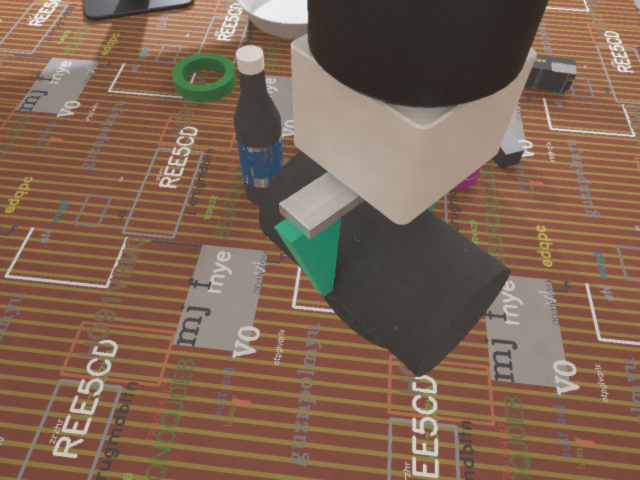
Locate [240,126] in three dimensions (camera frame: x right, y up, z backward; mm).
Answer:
(-98, 140, -611)

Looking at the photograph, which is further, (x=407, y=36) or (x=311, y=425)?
(x=311, y=425)

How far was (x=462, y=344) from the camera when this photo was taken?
23.72 inches

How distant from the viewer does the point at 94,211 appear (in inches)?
28.05

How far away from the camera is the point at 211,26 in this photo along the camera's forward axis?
985mm

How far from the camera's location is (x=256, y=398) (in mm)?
561

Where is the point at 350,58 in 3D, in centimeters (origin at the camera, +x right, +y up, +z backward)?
(0.8, 5.0, -13.6)

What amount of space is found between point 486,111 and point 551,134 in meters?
0.748

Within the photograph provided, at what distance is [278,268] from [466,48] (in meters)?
0.551

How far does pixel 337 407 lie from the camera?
557 mm

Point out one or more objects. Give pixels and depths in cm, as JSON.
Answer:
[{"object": "block", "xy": [509, 151], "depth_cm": 75.2}, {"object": "mug", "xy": [397, 274], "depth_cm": 21.3}]

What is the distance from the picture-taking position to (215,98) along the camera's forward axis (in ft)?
2.795

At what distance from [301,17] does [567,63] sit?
1.668 feet

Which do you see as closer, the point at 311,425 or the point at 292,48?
the point at 292,48

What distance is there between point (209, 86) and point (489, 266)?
0.732 meters

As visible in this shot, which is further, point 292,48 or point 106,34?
point 106,34

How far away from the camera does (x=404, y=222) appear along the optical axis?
17.1 cm

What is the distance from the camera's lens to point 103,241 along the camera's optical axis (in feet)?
2.239
